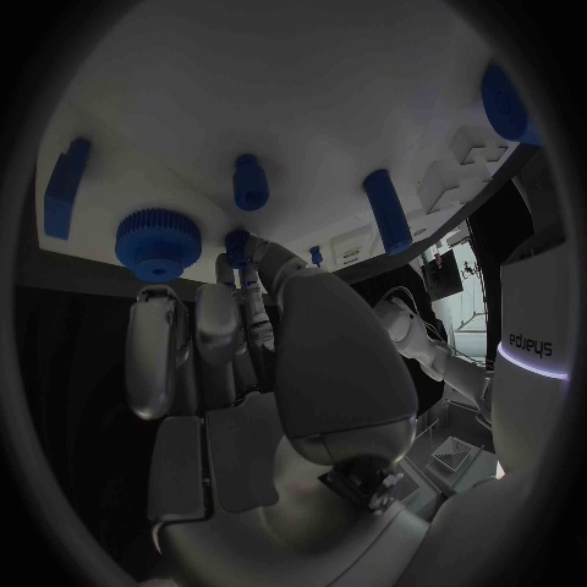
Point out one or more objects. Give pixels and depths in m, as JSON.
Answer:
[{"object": "blue gear", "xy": [157, 240], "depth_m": 0.077}]

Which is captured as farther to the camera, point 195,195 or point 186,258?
point 186,258

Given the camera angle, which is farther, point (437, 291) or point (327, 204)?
point (437, 291)

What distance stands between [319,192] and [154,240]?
9.9 cm

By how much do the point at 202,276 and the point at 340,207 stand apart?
6.14 inches

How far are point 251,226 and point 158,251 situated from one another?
6.0cm

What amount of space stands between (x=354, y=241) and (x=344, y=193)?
0.360ft

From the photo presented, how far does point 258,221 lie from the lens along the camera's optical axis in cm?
9.9

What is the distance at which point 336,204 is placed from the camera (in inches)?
3.90

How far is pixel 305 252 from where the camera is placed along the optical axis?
20.4 cm

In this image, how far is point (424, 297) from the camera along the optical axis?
1224 mm

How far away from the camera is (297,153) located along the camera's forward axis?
5.9cm

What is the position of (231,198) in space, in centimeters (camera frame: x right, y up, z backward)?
(-2.7, 3.6, -7.1)

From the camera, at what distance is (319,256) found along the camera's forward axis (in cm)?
19.8

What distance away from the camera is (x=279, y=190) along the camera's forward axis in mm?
77

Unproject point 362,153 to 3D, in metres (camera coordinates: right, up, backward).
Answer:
(0.035, 0.053, -0.063)

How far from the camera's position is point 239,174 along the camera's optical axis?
0.174ft
